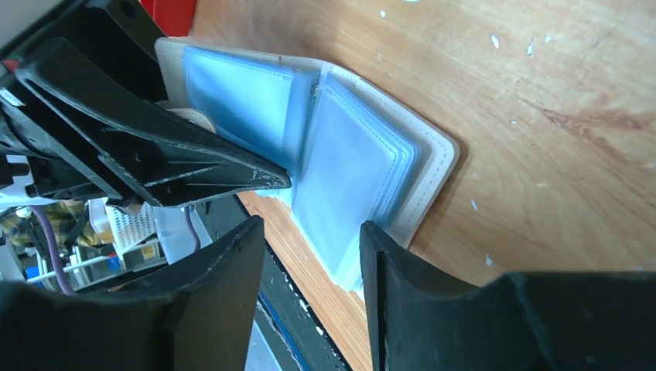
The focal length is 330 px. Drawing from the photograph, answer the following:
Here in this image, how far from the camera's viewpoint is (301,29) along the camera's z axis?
0.577ft

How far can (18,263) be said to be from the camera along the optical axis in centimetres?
71.3

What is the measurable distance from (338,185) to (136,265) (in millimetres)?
5180

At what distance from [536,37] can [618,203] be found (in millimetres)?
49

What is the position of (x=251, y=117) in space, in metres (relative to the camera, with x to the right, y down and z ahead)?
(-0.037, -0.034, 0.168)

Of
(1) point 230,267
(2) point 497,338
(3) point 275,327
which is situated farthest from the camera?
(3) point 275,327

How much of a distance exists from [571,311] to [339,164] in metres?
0.127

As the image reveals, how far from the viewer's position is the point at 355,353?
8.43 inches

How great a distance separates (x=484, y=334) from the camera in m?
0.039

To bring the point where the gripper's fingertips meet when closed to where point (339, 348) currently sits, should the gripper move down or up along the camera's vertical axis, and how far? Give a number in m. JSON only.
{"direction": "down", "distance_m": 0.098}

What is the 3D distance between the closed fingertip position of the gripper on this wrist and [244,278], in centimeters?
4.6

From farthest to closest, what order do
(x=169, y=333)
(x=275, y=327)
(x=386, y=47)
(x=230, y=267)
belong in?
(x=275, y=327), (x=386, y=47), (x=230, y=267), (x=169, y=333)

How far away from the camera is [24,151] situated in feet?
0.603

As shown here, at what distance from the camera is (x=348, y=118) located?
0.472 ft

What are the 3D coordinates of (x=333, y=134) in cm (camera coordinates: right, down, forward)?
(0.4, -2.3, 15.5)

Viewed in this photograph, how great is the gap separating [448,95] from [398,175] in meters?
0.034

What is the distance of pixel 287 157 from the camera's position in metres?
0.178

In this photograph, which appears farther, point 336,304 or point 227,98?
point 336,304

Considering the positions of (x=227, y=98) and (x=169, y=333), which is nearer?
(x=169, y=333)

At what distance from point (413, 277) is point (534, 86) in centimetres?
6.5

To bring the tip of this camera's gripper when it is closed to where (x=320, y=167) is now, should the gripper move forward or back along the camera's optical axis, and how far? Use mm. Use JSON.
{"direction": "forward", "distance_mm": 20}

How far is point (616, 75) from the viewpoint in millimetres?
80

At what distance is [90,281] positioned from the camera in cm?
422.8

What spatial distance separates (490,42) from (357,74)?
0.200ft

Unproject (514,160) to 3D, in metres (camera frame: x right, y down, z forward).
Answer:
(0.060, -0.007, 0.104)

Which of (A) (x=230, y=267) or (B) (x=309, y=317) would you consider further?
(B) (x=309, y=317)

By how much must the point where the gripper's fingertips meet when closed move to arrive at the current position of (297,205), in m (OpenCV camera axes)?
(-0.010, -0.005, 0.049)
